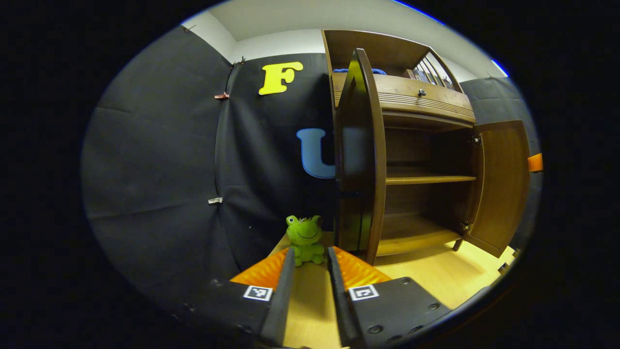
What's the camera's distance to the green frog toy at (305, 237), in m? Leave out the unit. 0.524
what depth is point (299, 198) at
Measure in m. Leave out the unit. 0.874
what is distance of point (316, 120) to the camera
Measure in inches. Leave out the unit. 31.8
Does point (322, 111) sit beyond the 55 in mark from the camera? no
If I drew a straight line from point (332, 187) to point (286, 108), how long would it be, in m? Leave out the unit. 0.576
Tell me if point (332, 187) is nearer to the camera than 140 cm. yes
